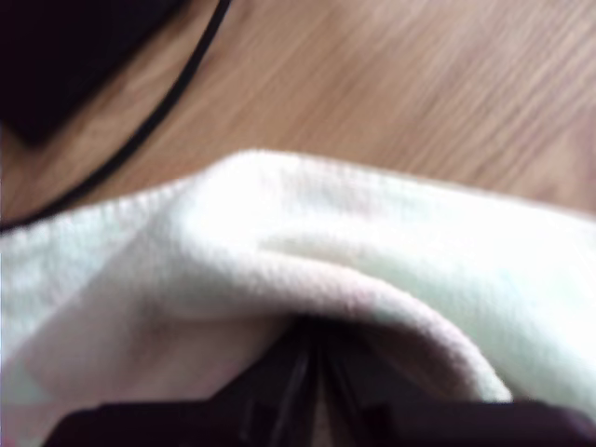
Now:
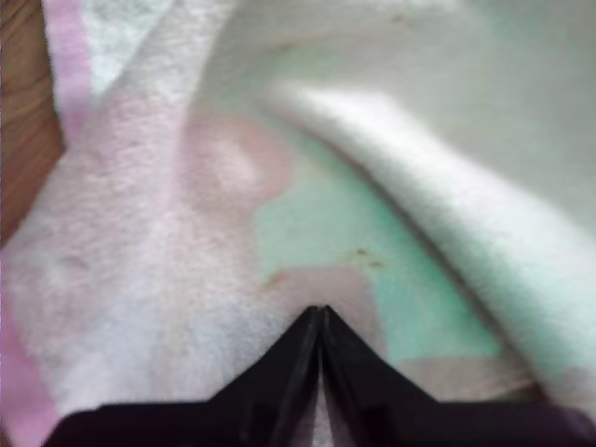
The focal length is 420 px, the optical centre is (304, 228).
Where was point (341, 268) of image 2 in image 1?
out of view
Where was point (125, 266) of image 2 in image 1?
out of view
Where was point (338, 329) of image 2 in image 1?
on the gripper
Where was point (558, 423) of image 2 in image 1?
on the gripper
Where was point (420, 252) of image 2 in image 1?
out of view
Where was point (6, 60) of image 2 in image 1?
out of view
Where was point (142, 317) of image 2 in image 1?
out of view
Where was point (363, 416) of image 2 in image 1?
on the gripper
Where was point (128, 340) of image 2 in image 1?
out of view
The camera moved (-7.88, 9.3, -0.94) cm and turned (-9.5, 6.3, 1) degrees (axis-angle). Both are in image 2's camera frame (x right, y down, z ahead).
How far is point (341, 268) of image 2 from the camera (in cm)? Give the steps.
Match in image 1: out of view, so can't triangulate
Estimated depth ≈ 13.3 cm
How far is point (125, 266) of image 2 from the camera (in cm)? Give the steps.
Match in image 1: out of view, so can't triangulate
Estimated depth ≈ 13.5 cm
